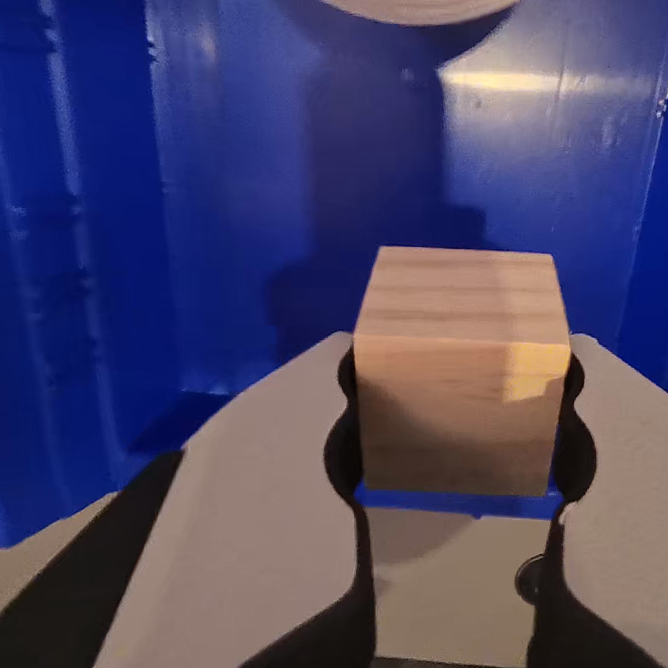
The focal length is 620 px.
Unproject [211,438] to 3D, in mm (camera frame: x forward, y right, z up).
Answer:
(99, -17, -16)

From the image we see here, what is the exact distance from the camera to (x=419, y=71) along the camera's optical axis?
225 millimetres

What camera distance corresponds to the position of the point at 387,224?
245mm

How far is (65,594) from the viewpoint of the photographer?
0.08 m

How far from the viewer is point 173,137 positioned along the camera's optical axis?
0.25m

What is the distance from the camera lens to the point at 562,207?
230 millimetres

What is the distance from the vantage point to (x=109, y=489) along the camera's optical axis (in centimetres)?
24.1

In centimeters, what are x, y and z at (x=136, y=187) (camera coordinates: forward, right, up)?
(23.9, -6.4, 4.9)

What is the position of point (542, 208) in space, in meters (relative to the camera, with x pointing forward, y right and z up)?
(0.232, 0.082, 0.048)

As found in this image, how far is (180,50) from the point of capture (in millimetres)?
240

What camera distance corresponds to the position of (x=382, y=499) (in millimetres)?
230

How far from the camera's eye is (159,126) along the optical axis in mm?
249
